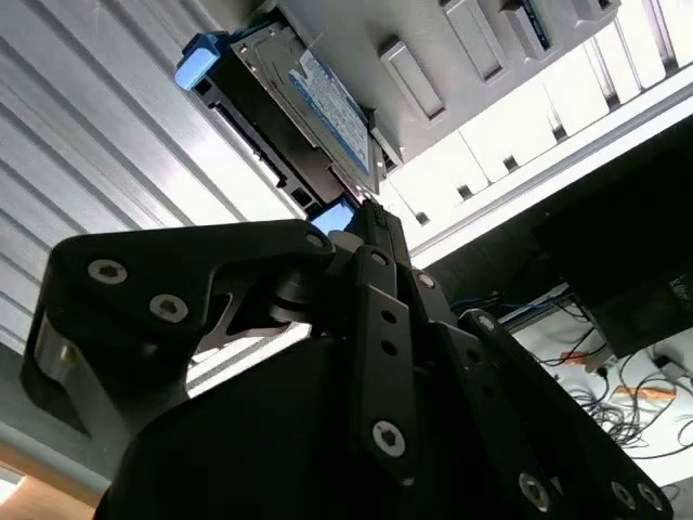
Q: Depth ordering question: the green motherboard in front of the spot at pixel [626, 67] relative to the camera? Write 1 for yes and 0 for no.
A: no green motherboard visible
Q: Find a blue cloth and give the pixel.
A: blue cloth not visible
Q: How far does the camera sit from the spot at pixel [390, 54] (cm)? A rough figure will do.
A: 27cm
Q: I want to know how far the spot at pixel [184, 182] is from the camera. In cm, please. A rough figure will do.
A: 34cm
